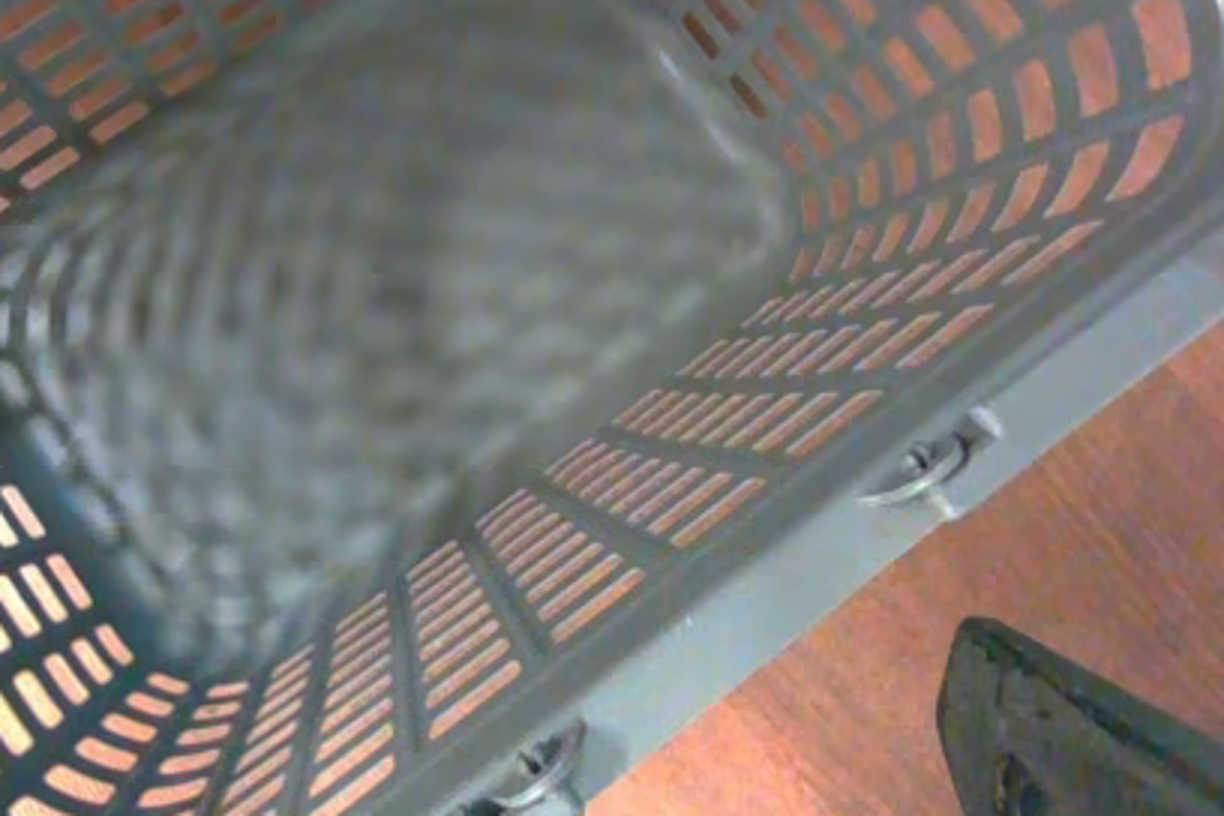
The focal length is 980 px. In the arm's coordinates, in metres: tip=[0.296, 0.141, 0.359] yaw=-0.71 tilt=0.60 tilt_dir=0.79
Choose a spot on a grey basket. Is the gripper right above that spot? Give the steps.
Grey basket: at (319, 253)
Going straight down, the gripper lands at: (429, 520)
Error right in the picture ≈ -0.053 m
Error up in the picture ≈ 0.120 m
Picture right, in the arm's axes = (cos(yaw), sin(yaw)) = (cos(-0.71), sin(-0.71)) = (0.758, -0.652)
Picture up, in the arm's axes = (-sin(yaw), cos(yaw)) = (0.652, 0.758)
Move = error right * picture right + error up * picture up = -0.053 * (0.758, -0.652) + 0.120 * (0.652, 0.758) = (0.038, 0.126) m
New position = tip + move = (0.296, 0.141) + (0.038, 0.126) = (0.334, 0.267) m
Distance to move = sqrt(0.038^2 + 0.126^2) = 0.132 m
Lined up (within 0.02 m)? 0.132 >= 0.02, so no
